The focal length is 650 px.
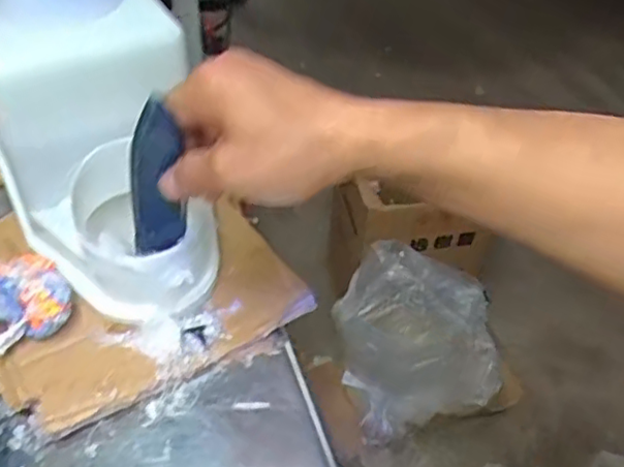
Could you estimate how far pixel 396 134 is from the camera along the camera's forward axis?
32.1 centimetres

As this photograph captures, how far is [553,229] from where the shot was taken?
0.316 m

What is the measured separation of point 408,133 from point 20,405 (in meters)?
0.286

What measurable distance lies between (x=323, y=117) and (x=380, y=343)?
738 millimetres

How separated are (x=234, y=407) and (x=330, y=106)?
0.672ft

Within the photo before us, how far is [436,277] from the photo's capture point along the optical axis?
1.048m

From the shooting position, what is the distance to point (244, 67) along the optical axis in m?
0.333

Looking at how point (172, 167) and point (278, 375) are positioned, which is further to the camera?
point (278, 375)

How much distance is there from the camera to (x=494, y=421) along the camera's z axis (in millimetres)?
1230

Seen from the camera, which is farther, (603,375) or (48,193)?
(603,375)

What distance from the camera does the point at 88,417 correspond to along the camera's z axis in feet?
1.316

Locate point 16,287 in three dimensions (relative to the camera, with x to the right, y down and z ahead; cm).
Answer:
(-19.2, 3.5, 42.4)

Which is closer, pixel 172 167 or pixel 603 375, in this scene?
pixel 172 167

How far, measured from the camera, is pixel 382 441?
109.8 centimetres

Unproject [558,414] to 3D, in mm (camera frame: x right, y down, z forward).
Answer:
(460, 339, 1222)

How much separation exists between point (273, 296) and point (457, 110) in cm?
20.7

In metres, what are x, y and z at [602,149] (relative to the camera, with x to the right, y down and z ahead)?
(0.134, -0.039, 0.302)

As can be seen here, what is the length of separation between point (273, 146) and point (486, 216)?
114 millimetres

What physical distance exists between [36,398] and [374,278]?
0.666 metres

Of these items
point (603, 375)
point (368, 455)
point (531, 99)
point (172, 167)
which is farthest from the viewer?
point (531, 99)

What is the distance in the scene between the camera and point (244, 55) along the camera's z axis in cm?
33.8

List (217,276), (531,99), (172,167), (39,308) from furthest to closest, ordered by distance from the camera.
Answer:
(531,99) → (217,276) → (39,308) → (172,167)

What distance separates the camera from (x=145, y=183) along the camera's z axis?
1.243 feet
